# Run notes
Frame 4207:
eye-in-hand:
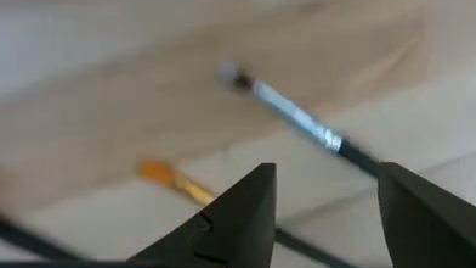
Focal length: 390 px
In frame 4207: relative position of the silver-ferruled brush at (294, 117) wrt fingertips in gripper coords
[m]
left: 0.010 / up: 0.007 / forward: 0.028
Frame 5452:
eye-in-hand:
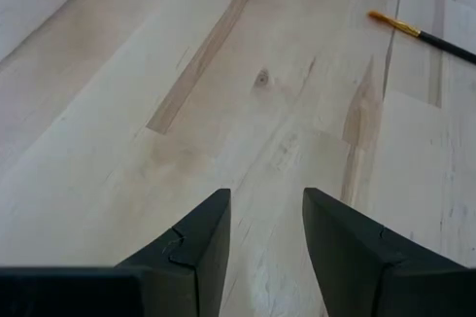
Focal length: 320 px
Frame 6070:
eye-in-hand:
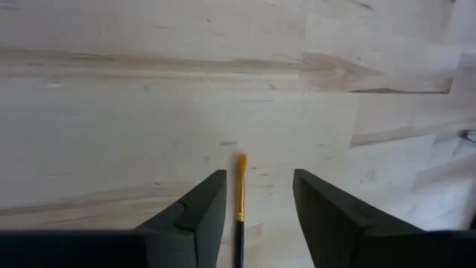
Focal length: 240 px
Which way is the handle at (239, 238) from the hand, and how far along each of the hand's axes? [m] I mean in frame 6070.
left: 0.010 / down: 0.058 / forward: 0.025
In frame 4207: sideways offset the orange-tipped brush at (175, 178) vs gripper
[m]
left: 0.053
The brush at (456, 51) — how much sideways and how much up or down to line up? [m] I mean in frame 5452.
right: 0.171 / up: 0.041
